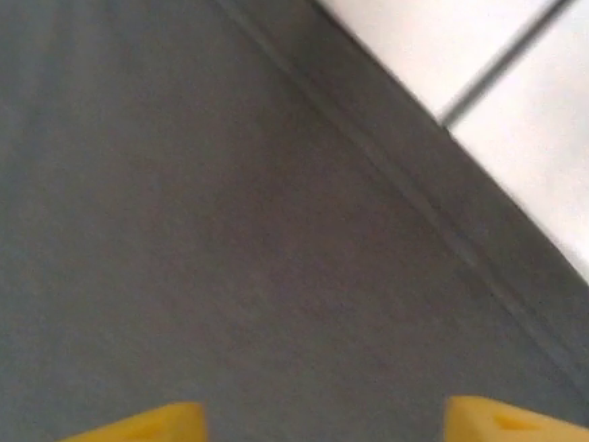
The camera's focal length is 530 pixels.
1. how far is it the point at 239,159 to the point at 345,119
Report lengths in centimeters.
approximately 4.1 centimeters
2. how far is it the point at 267,394 to the point at 359,355
Report lengths in centimeters.
approximately 3.7 centimeters
3. how far is it the point at 577,403 to the point at 395,197
Report lengths in centimeters.
approximately 8.1 centimeters
4. the camera and the point at 359,355 more than 12 centimeters apart?
yes
